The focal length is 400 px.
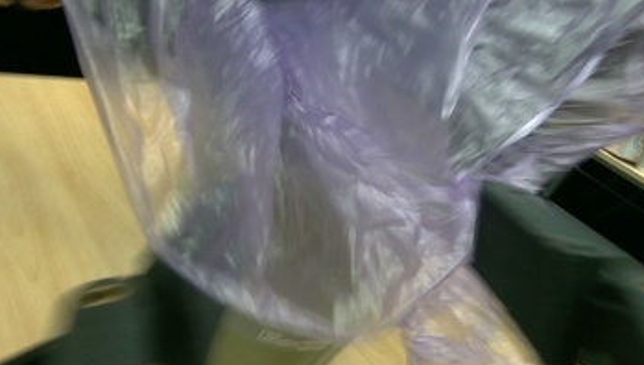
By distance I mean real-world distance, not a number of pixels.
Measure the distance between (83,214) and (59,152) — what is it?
99 millimetres

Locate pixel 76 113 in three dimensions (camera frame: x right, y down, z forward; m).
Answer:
(-0.294, -0.083, 0.477)

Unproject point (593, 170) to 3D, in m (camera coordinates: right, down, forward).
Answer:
(1.216, -0.054, 1.784)

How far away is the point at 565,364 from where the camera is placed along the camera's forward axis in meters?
0.067

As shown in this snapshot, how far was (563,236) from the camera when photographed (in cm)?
6.9

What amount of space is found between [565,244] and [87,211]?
15.49 inches

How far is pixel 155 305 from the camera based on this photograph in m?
0.067

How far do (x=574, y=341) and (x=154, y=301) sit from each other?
2.76 inches

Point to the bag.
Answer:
[320,166]

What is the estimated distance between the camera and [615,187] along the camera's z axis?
5.759 feet

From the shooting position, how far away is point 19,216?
1.090 feet

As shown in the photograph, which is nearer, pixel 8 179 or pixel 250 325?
pixel 250 325

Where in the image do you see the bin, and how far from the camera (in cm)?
(266, 364), 26.7 cm

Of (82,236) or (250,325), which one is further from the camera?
(82,236)

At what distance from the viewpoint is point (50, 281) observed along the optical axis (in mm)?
299

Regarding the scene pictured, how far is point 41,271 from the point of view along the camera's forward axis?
0.988 feet

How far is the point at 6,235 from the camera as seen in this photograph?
1.033 feet

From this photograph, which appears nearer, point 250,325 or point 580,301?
point 580,301
